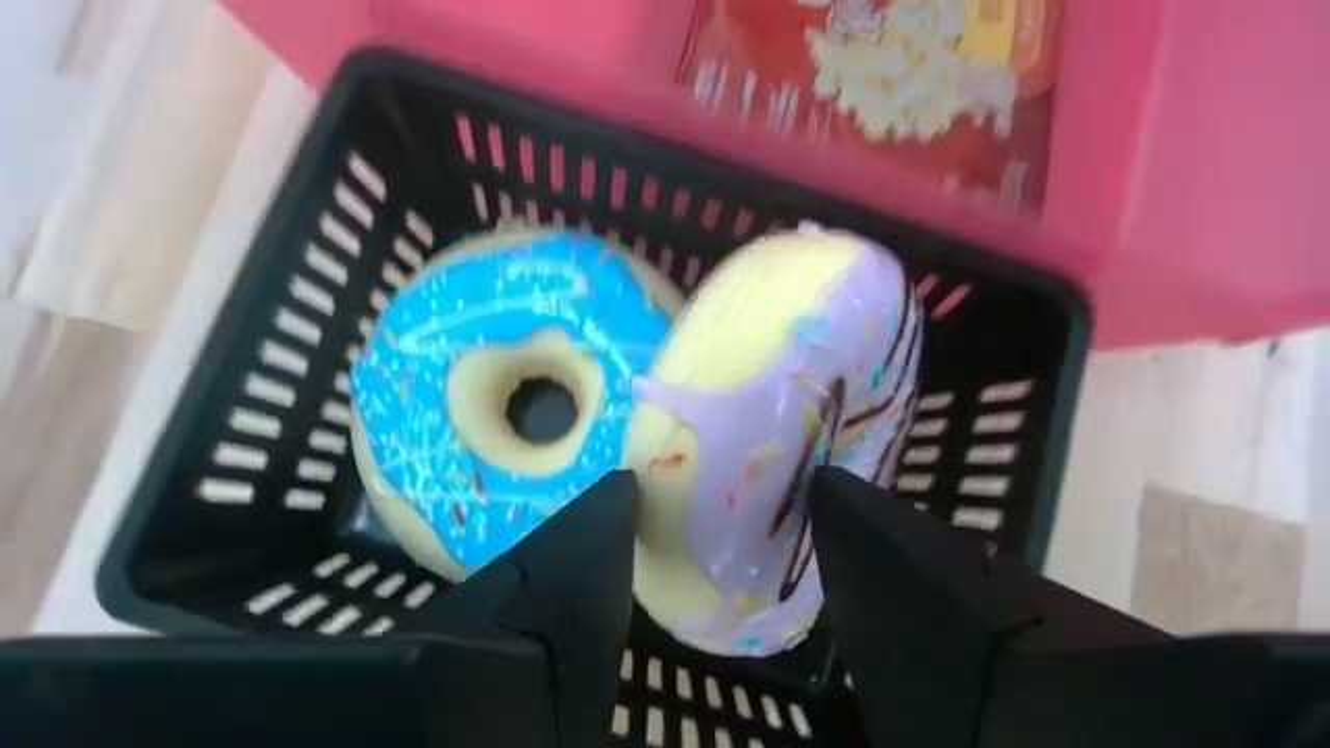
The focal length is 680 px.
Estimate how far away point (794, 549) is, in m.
0.110
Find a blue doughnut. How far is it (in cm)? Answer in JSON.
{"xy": [555, 281], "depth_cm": 14.9}
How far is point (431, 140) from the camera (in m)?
0.145
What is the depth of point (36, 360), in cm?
16.9
